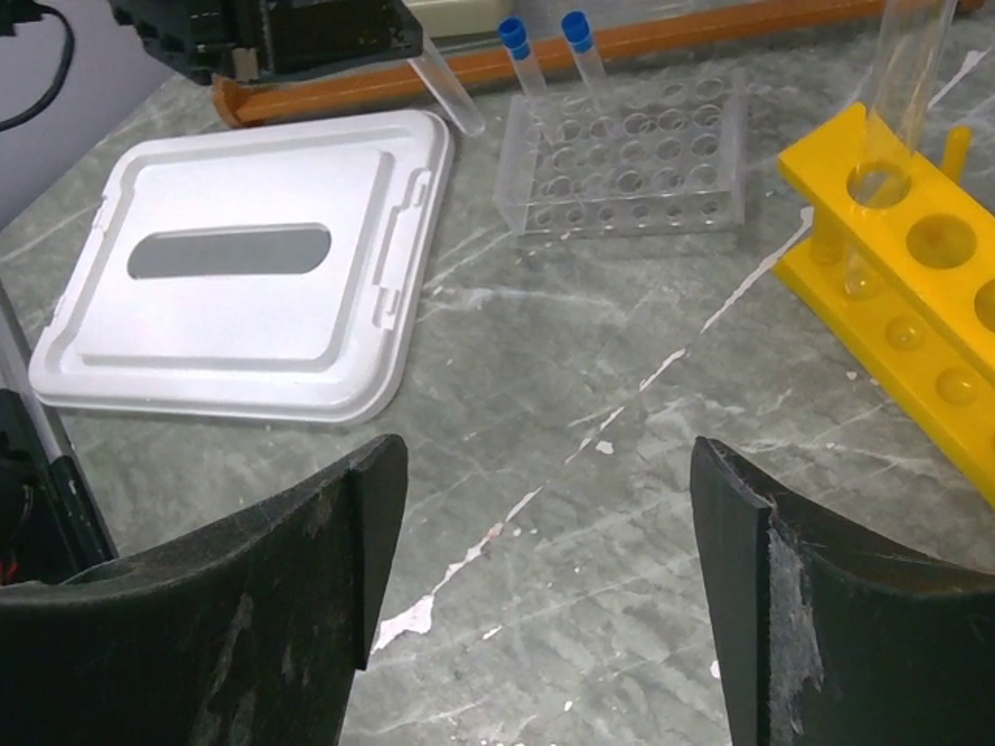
> To place the tube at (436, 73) at the lid, which direction across the image would it travel, left or right? Answer in JSON.
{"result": "left"}
> If the robot picked up the lid and carried it over to the tube, would it move up or down in the image? Answer in JSON.
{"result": "up"}
> do the fingertips undershoot the lid when the gripper goes 50 centimeters forward? Answer in JSON.
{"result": false}
